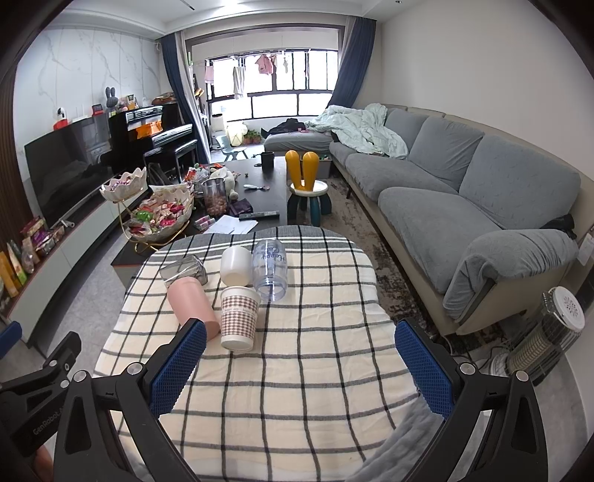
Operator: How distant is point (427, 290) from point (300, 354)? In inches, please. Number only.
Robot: 25.6
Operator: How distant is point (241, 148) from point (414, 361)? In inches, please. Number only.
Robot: 150.5
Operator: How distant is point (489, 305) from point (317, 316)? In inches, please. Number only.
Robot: 20.8
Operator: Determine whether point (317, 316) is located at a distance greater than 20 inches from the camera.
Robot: No.
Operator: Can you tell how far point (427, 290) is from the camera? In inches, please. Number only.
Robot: 30.4
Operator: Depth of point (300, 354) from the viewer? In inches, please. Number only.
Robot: 13.4
